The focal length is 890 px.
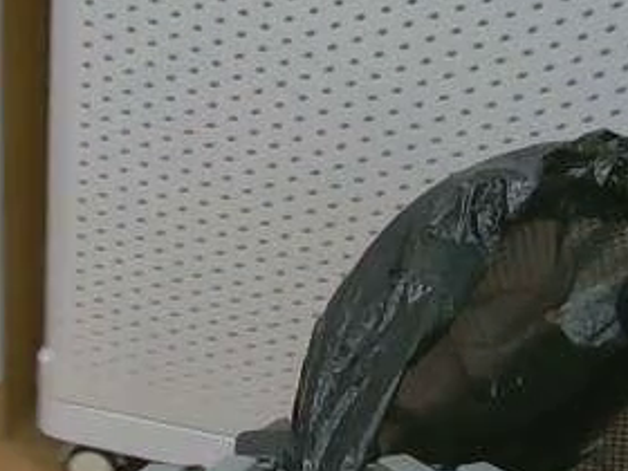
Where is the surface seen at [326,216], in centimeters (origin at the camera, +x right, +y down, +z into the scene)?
(0.9, -1.5, 69.7)

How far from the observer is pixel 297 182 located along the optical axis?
691 mm

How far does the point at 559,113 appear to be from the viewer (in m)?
0.639

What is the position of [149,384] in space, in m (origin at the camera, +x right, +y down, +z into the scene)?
(-0.148, 0.133, 0.781)

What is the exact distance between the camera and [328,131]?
671mm

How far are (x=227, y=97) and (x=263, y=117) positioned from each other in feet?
0.103

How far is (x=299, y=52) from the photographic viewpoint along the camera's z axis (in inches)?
25.75

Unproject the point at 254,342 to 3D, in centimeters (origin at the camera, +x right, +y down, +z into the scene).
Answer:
(-5.1, 9.0, 74.8)

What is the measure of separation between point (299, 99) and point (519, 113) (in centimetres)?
16.0

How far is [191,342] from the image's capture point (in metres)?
0.758

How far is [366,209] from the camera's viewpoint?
0.687m

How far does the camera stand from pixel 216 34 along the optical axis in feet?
2.162

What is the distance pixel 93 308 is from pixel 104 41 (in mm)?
234

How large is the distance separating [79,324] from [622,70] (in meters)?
0.487

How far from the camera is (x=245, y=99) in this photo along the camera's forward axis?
0.673 meters

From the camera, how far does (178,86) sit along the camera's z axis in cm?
67.8

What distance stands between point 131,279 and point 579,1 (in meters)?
0.412
